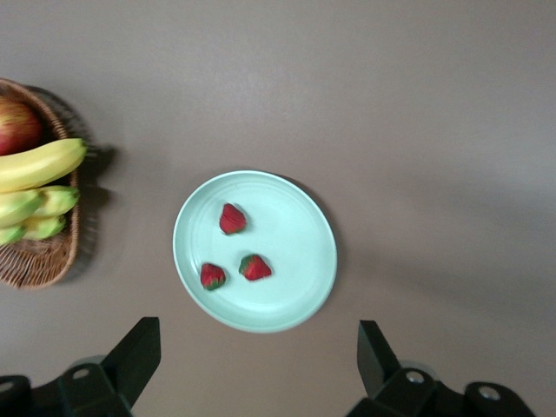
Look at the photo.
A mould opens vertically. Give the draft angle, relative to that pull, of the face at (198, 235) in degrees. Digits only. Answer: 71
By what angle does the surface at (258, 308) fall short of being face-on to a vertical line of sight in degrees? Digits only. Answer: 23
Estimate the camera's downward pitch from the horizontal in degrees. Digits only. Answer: 72
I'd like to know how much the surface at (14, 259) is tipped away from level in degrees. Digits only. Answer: 31
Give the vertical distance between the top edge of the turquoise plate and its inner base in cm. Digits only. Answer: 2.0
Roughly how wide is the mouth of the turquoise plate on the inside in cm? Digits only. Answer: 18.9
